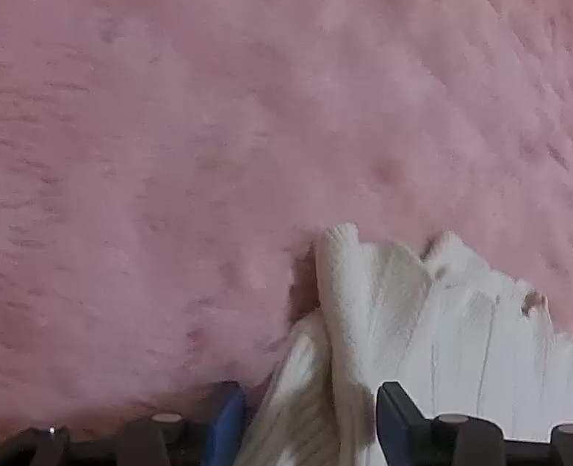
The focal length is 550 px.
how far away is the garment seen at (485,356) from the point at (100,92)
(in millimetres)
Roughly 194 millimetres.

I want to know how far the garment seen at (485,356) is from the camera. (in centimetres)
23.6 centimetres.

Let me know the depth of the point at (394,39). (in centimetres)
30.1 centimetres, roughly.

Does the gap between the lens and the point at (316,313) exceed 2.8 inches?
Yes

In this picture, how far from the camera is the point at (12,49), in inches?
Approximately 5.4 inches.

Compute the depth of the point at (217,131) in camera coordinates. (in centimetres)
Estimated at 17.9 centimetres.

